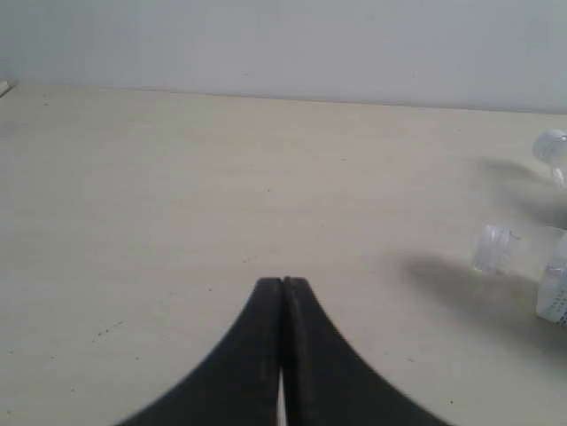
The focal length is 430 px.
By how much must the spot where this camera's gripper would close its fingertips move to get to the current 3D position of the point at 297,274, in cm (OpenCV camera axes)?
(1.1, 3.7, 25.2)

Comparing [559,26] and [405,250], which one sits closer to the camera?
[405,250]

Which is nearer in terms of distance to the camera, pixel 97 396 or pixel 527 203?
pixel 97 396

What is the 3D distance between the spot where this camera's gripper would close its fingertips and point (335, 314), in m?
0.231

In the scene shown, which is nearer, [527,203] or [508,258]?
[508,258]

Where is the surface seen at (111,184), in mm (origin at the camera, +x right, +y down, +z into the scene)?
(-181, -10, 466)

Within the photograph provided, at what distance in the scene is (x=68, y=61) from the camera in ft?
2.128

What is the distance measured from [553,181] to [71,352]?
0.524 m

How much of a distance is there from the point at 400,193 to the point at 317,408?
43.6cm

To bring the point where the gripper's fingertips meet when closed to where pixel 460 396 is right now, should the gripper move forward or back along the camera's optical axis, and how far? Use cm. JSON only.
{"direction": "forward", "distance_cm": 17.1}

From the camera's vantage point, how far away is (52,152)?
1.676ft

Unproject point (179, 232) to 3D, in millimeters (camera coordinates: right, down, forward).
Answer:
(-95, 37, 407)

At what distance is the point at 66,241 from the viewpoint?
15.37 inches

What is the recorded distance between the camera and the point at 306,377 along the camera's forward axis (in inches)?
2.83

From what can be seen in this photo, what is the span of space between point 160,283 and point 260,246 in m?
0.093

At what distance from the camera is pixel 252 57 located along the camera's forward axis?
644mm

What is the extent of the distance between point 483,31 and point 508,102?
5.05 inches

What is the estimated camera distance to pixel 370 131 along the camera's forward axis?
599mm

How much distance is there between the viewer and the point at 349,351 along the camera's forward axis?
0.082 metres

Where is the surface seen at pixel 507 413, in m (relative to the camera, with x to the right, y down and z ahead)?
(0.145, 0.141, 0.282)

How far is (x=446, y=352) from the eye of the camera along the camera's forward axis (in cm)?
31.7

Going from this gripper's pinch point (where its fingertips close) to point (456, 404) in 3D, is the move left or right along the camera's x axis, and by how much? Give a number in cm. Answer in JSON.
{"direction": "right", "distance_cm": 11.2}

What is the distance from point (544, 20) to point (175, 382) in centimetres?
65.2

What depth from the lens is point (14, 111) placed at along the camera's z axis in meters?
0.590

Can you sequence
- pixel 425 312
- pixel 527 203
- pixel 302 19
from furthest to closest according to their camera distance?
pixel 302 19 → pixel 527 203 → pixel 425 312

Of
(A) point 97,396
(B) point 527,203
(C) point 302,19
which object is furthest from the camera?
(C) point 302,19

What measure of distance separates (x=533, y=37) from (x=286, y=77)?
1.168 ft
